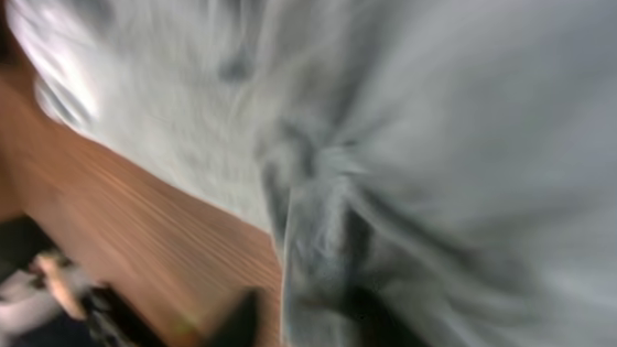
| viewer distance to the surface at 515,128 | 7.8 cm |
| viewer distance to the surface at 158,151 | 18.5 cm |
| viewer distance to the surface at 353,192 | 10.9 cm |
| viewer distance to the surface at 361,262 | 11.7 cm |
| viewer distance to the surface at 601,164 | 7.1 cm |
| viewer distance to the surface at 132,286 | 39.4 cm |
